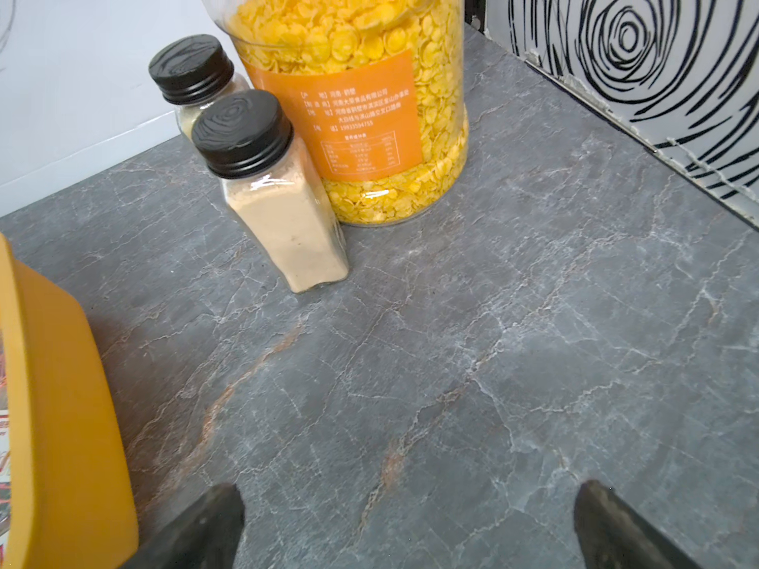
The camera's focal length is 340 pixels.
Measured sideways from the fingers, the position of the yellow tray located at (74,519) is 0.137m to the left.
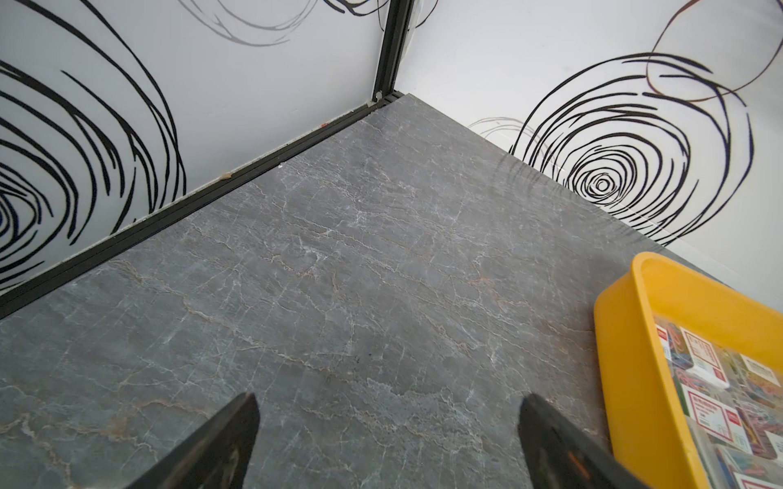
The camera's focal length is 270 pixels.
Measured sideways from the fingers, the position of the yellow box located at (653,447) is 0.181m to the right.
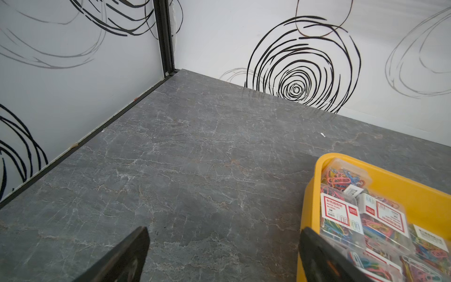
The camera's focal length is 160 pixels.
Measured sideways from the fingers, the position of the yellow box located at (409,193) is 0.271m to the right.
